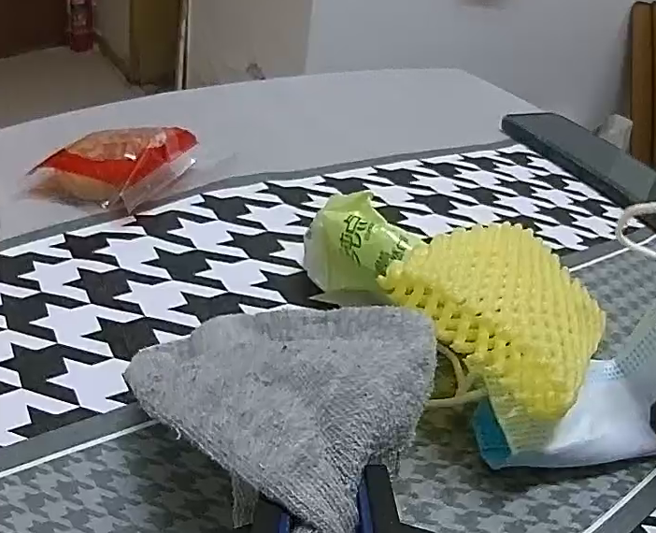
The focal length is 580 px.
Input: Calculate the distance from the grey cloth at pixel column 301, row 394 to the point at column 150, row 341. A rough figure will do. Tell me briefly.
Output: Roughly 10 cm in a straight line.
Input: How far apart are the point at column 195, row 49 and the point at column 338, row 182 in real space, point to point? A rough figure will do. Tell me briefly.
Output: About 178 cm.
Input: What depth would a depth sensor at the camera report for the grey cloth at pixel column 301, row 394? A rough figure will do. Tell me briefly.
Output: About 12 cm.
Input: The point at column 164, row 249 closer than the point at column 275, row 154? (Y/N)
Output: Y
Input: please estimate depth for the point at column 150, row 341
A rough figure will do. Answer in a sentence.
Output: It's about 21 cm away.
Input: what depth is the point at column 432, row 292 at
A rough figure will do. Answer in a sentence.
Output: That's 16 cm.
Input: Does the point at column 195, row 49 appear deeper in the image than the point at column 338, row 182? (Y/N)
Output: Y
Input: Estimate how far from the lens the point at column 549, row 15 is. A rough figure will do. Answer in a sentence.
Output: It's roughly 161 cm from the lens.
